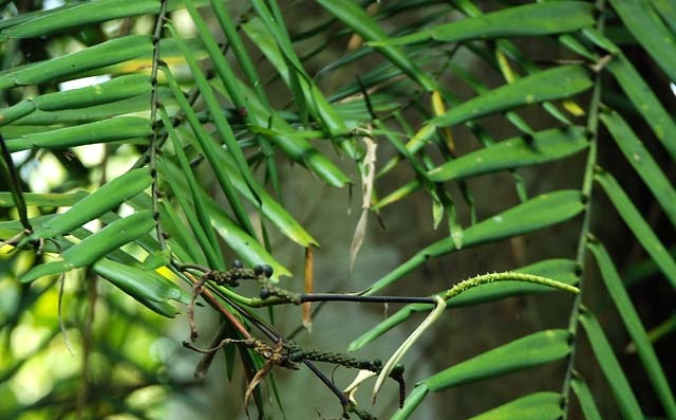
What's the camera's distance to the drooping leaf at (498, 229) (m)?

Its depth is about 0.819 metres.

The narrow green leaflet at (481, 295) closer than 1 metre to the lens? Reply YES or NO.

YES

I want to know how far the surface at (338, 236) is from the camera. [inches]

The surface at (338, 236) sits about 43.1 inches away.

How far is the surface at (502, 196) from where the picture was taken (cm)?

105.1 centimetres or so.

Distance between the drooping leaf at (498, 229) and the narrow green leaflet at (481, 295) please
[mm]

It comes to 50 millimetres.

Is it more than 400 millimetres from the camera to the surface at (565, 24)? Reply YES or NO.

YES

